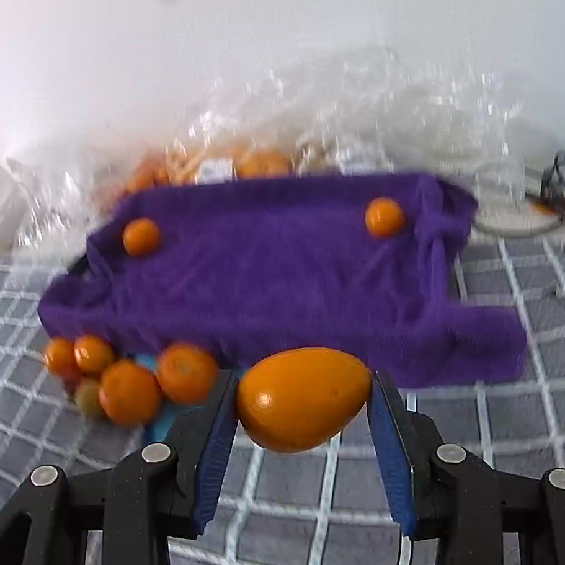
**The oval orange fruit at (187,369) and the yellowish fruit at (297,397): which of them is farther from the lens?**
the oval orange fruit

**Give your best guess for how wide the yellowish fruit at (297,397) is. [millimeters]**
39 mm

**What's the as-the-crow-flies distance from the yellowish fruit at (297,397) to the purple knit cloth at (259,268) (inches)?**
9.0 in

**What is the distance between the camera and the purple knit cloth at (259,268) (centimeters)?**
32.3 cm

